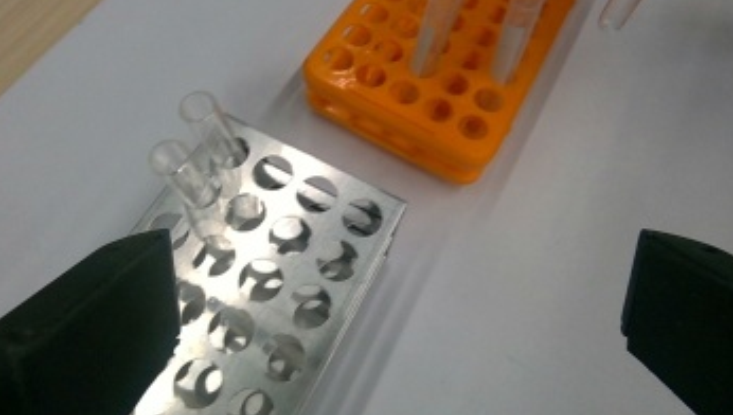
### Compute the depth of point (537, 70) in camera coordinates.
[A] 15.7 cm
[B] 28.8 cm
B

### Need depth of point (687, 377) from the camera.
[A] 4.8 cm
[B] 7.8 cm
B

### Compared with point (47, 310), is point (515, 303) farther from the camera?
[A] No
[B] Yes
B

